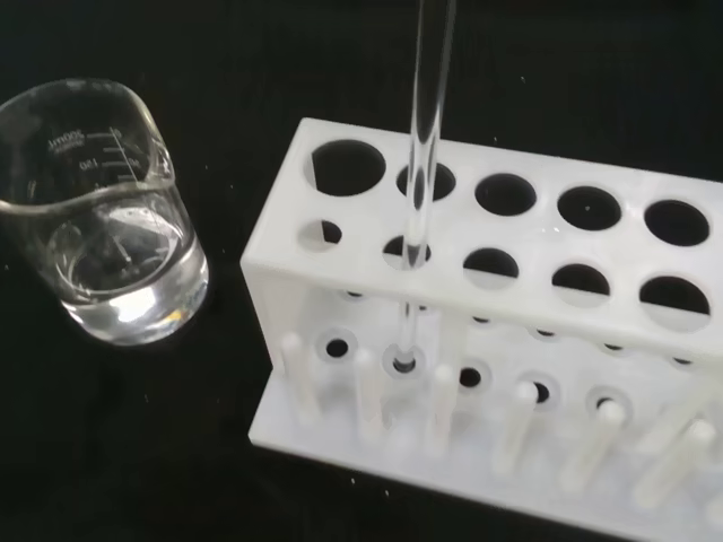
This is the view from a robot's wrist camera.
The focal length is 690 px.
(1) Camera-to-surface at column 314, row 279 range?
A. 0.465m B. 0.053m C. 0.226m D. 0.110m
Solution: C. 0.226m
(2) Camera-to-surface at column 562, row 106 range?
A. 0.805m B. 0.388m C. 1.667m
Solution: B. 0.388m
(3) Camera-to-surface at column 171, row 526 range?
A. 0.097m B. 0.162m C. 0.268m
Solution: C. 0.268m
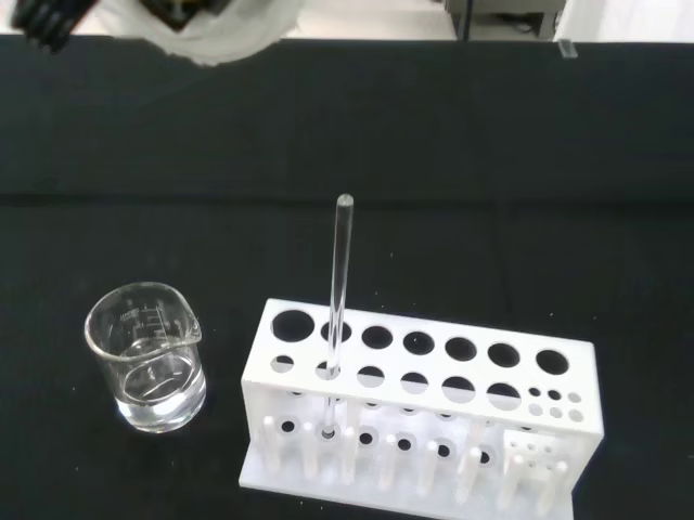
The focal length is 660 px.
(4) Camera-to-surface at column 124, row 121 range?
A. 0.760m B. 1.104m
Solution: A. 0.760m
(5) Camera-to-surface at column 120, row 503 range?
A. 0.456m B. 0.261m
Solution: A. 0.456m
(6) Camera-to-surface at column 450, row 144 range?
A. 0.747m B. 0.409m C. 0.224m
Solution: A. 0.747m
